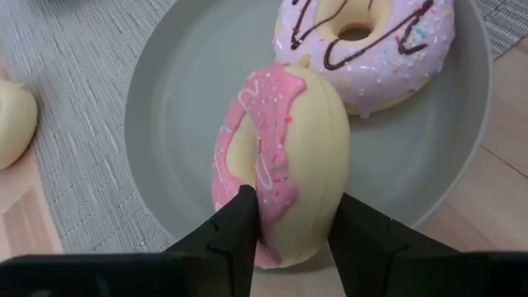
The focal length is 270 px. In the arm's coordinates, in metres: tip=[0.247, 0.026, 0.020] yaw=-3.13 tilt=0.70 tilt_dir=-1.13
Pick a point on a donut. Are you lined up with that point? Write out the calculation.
Donut: pixel (283, 147)
Going straight down, the gripper lands at: (290, 195)
Error right in the picture ≈ 0.006 m, after correcting for the viewing angle (in raw pixels, the point is left of the landing spot)
Error up in the picture ≈ 0.012 m
Picture right, in the arm's axes = (cos(yaw), sin(yaw)) = (cos(-3.13), sin(-3.13)) = (-1.000, -0.012)
Picture up, in the arm's axes = (-sin(yaw), cos(yaw)) = (0.012, -1.000)
Move = error right * picture right + error up * picture up = 0.006 * (-1.000, -0.012) + 0.012 * (0.012, -1.000) = (-0.006, -0.012) m
Goal = tip + move = (0.247, 0.026) + (-0.006, -0.012) = (0.241, 0.014) m
Length of the move = sqrt((-0.006)^2 + (-0.012)^2) = 0.013 m
Lined up (within 0.02 m)? 0.013 < 0.02, so yes
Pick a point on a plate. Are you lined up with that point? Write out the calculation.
Plate: pixel (415, 143)
Going straight down, the gripper lands at: (290, 195)
Error right in the picture ≈ 0.053 m
Error up in the picture ≈ 0.026 m
Picture right, in the arm's axes = (cos(yaw), sin(yaw)) = (cos(-3.13), sin(-3.13)) = (-1.000, -0.012)
Picture up, in the arm's axes = (-sin(yaw), cos(yaw)) = (0.012, -1.000)
Move = error right * picture right + error up * picture up = 0.053 * (-1.000, -0.012) + 0.026 * (0.012, -1.000) = (-0.053, -0.027) m
Goal = tip + move = (0.247, 0.026) + (-0.053, -0.027) = (0.194, -0.001) m
Length of the move = sqrt((-0.053)^2 + (-0.027)^2) = 0.059 m
Lined up (within 0.02 m)? 0.059 >= 0.02, so no
